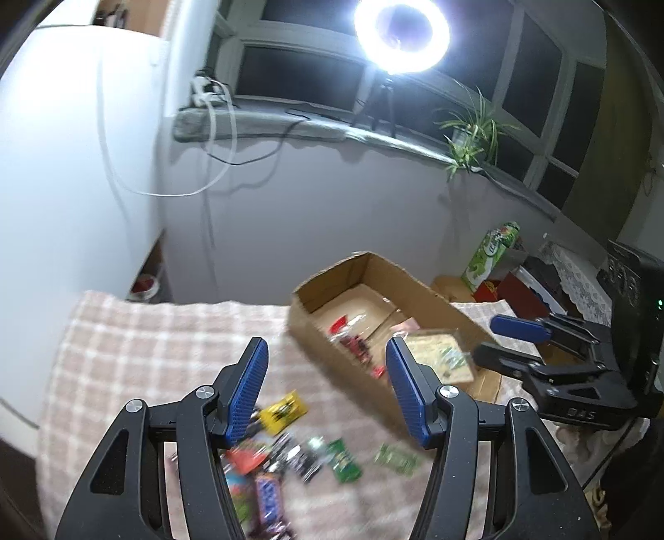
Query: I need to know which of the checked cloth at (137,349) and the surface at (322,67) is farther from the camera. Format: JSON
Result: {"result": "surface at (322,67)"}
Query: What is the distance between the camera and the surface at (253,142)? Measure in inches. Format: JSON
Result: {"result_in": 21.0}
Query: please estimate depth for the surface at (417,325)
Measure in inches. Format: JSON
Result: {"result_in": 14.4}
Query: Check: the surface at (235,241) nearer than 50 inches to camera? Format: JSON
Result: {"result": true}
